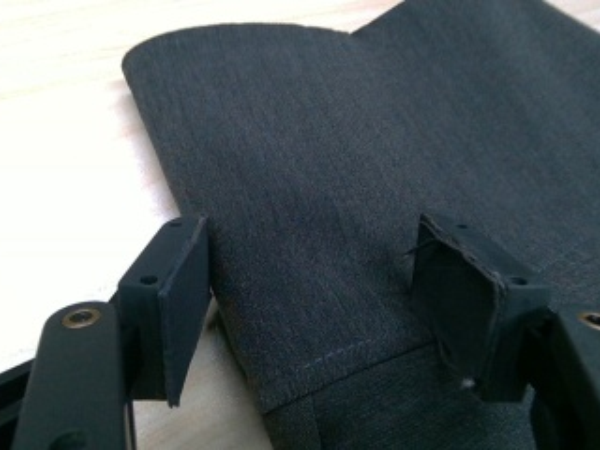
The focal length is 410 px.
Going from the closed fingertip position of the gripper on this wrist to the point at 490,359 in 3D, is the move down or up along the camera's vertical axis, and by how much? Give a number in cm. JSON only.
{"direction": "down", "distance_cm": 1.7}

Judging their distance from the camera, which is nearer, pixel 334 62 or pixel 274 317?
pixel 274 317

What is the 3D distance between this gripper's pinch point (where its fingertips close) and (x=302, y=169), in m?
0.026

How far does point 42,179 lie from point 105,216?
0.079ft

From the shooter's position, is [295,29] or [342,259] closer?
[342,259]

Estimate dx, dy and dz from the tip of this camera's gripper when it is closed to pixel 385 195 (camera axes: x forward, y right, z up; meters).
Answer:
(0.014, 0.022, 0.017)

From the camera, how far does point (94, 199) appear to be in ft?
0.399

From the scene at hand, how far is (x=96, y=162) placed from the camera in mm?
128

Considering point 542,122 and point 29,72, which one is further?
point 542,122

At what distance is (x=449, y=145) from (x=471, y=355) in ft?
0.321

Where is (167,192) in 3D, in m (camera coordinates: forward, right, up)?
(0.118, -0.039, 0.010)

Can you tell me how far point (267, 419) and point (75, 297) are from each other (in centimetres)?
6.1

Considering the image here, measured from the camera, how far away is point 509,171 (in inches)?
6.02

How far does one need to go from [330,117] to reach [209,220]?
67 mm

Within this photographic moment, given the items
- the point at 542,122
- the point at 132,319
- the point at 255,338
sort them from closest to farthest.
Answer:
1. the point at 132,319
2. the point at 255,338
3. the point at 542,122

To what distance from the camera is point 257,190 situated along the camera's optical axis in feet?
0.366

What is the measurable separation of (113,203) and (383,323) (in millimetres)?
86

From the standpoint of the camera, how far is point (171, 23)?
0.171 m

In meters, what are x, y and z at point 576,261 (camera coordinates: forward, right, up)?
(0.131, 0.086, -0.011)

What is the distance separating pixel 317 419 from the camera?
0.279 feet

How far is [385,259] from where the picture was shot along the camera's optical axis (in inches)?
4.26

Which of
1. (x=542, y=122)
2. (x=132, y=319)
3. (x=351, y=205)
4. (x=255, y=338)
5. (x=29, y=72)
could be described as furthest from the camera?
(x=542, y=122)

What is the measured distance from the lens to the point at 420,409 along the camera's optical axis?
89mm

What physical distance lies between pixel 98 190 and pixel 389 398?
101 mm

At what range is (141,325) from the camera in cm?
6.7

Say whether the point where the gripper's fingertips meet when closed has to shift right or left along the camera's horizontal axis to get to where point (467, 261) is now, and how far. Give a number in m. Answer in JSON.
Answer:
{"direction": "right", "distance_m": 0.029}

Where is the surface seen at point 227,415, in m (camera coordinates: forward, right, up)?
(0.100, -0.018, -0.047)
